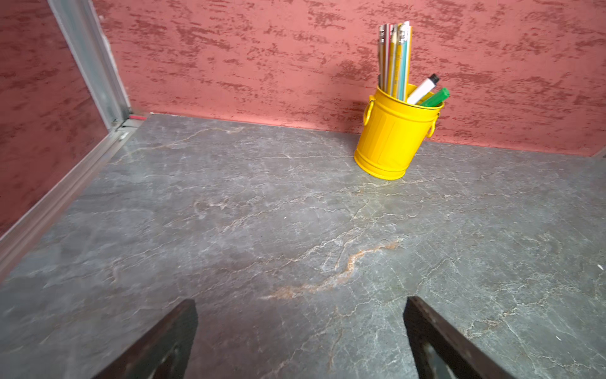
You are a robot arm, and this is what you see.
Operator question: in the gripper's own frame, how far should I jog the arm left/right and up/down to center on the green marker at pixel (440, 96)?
Right by 19 centimeters and up by 6 centimeters.
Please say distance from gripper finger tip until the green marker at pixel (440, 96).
33 centimeters.
